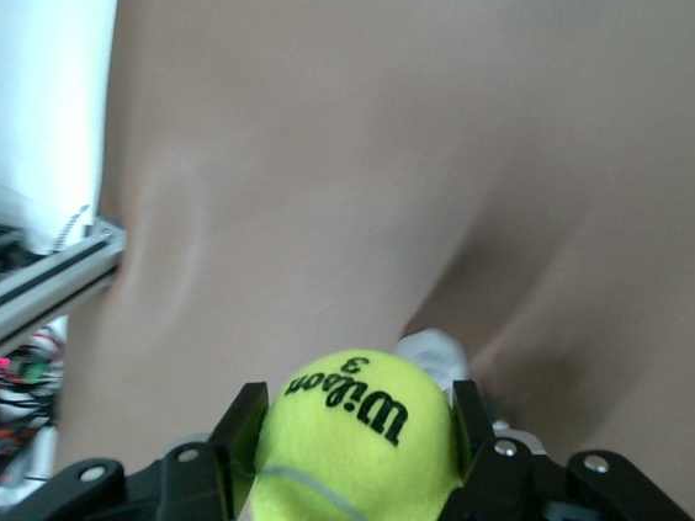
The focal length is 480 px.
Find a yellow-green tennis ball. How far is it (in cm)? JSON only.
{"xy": [356, 440], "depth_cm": 12.7}
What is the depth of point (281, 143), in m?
0.423
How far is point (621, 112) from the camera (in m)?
0.371
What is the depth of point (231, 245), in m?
0.466
